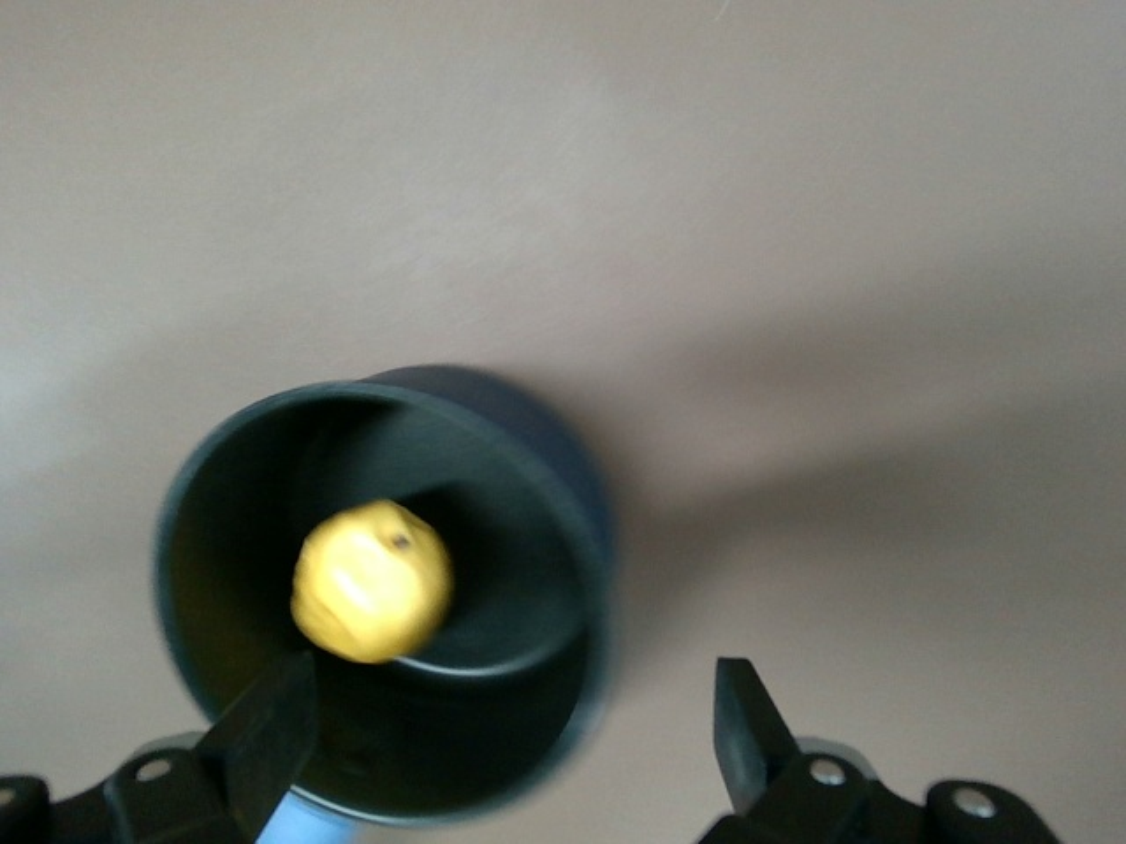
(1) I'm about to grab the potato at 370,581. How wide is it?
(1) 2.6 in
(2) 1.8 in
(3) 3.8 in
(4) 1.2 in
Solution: 1
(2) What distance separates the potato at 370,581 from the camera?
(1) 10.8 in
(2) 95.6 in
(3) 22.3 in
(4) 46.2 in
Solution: 1
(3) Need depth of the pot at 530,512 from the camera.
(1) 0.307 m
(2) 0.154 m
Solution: 1
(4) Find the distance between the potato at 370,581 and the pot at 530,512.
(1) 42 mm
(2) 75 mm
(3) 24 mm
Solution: 2
